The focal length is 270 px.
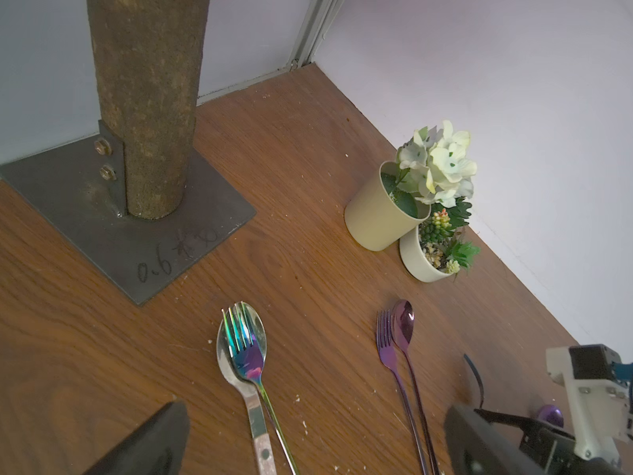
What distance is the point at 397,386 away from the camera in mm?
297

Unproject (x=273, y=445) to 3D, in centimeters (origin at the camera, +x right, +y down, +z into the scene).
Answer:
(-3.5, 15.7, 20.4)

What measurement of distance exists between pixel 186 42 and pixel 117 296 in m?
0.175

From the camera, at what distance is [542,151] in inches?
17.39

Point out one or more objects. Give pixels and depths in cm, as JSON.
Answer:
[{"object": "rainbow fork", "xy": [243, 353], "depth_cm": 21.7}, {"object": "silver spoon", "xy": [227, 373], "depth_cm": 21.0}]

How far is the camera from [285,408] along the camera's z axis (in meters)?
0.224

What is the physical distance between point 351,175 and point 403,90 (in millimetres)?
188

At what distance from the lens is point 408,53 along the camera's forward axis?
46.5cm

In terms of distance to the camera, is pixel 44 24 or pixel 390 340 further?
pixel 390 340

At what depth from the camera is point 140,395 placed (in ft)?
0.588

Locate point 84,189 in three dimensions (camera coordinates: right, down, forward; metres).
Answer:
(-0.196, -0.037, 0.225)

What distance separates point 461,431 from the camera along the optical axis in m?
0.080

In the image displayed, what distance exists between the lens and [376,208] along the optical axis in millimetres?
323

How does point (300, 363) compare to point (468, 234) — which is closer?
point (300, 363)

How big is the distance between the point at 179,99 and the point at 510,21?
46.7cm

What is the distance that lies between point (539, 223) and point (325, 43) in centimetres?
50.2

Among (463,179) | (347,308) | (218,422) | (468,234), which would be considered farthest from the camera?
(468,234)

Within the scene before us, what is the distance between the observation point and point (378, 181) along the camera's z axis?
31.7 cm
